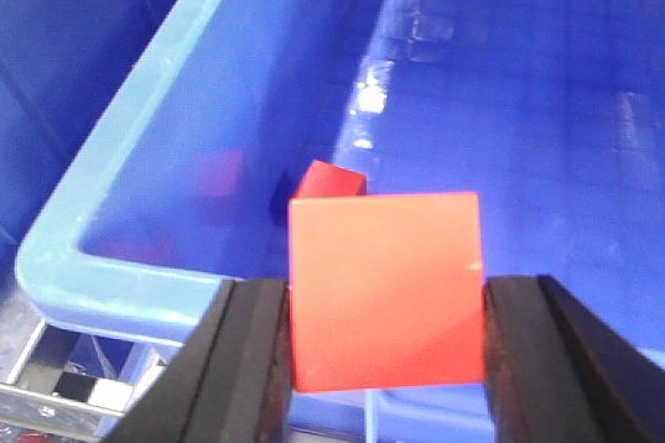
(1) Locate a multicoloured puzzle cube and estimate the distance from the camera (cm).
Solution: No multicoloured puzzle cube in view, so I can't say.
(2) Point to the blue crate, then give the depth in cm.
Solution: (150, 272), 19.0cm
